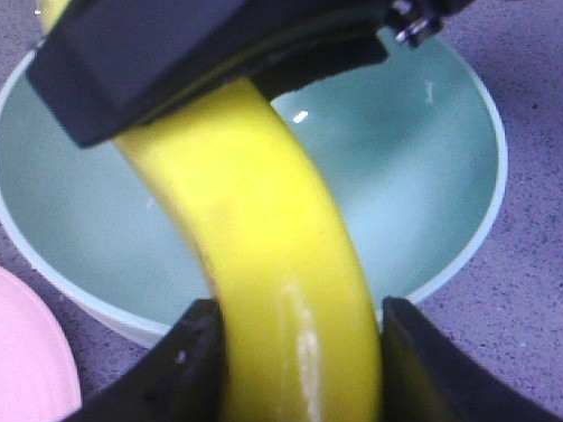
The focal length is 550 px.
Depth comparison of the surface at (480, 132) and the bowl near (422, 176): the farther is the bowl near (422, 176).
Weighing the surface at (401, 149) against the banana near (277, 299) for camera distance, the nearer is the banana near (277, 299).
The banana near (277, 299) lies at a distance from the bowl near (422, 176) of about 18 centimetres.
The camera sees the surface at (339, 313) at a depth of 10 centimetres.
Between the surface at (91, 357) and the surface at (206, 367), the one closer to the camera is the surface at (206, 367).
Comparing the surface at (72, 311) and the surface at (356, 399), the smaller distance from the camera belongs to the surface at (356, 399).
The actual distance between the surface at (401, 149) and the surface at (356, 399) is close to 20 centimetres.
